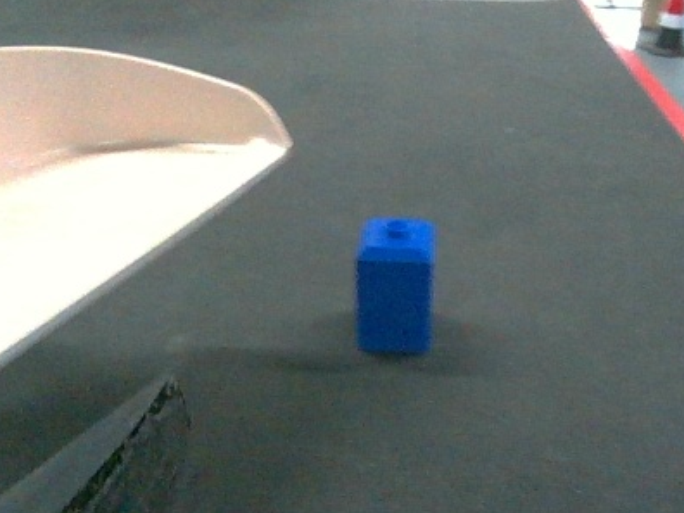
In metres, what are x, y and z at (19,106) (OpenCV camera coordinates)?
(-0.175, -0.082, 0.394)

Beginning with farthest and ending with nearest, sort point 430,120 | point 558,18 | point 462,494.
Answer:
point 558,18, point 430,120, point 462,494

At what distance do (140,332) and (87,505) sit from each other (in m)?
0.40

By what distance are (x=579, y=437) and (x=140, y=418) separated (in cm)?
32.9

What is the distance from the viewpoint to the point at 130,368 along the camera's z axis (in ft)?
1.41

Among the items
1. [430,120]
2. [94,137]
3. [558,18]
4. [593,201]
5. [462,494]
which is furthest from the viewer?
[558,18]

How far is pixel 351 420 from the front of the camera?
387 millimetres

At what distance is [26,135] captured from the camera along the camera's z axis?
15.65 inches

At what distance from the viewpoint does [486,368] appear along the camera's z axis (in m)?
0.42

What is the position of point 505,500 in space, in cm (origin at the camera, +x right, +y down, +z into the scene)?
(8.1, 12.1, 33.6)

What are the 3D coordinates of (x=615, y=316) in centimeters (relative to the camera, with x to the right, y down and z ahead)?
(19.0, 4.2, 46.2)

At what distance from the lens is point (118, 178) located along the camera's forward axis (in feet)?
1.23

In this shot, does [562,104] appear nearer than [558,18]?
Yes

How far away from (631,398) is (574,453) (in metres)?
0.06

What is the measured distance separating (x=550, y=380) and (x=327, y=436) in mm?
139

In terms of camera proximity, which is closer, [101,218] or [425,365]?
[101,218]

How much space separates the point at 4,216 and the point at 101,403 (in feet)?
0.39

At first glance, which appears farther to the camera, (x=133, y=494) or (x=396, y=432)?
(x=396, y=432)

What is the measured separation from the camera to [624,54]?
101.8 centimetres

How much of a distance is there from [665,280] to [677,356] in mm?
95

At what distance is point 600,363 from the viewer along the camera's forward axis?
0.42m

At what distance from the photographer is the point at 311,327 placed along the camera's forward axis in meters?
0.46

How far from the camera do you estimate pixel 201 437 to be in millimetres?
381
